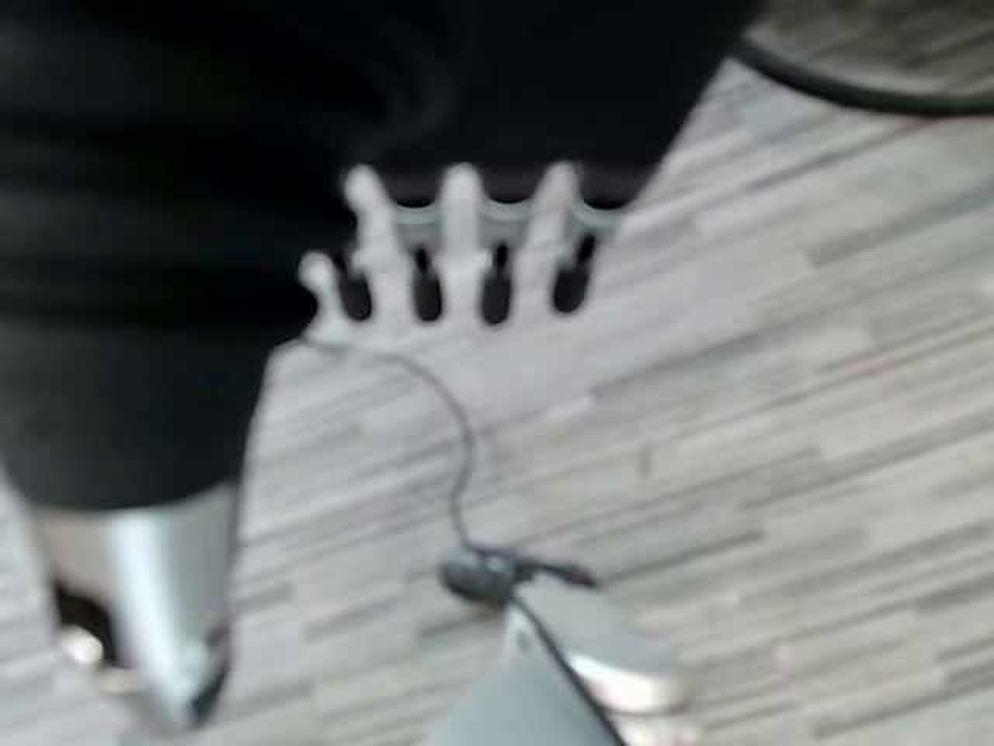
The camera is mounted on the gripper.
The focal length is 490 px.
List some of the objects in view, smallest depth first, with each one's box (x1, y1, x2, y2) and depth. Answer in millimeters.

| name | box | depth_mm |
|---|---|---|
| black plastic part | [335, 270, 374, 322] | 139 |
| black plastic part | [438, 546, 598, 609] | 578 |
| black cable | [735, 37, 994, 118] | 648 |

